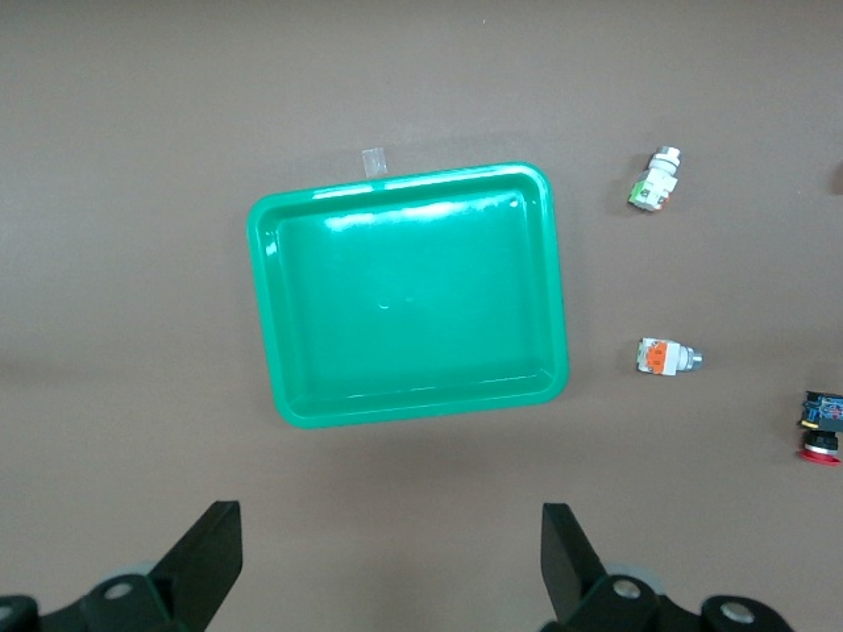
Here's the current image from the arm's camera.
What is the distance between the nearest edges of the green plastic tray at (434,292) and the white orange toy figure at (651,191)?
About 9 centimeters
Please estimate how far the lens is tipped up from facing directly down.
About 8°
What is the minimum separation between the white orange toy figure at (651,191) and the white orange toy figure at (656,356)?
About 14 centimeters
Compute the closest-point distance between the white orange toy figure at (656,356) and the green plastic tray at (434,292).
About 8 centimeters
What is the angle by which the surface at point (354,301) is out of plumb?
About 89°
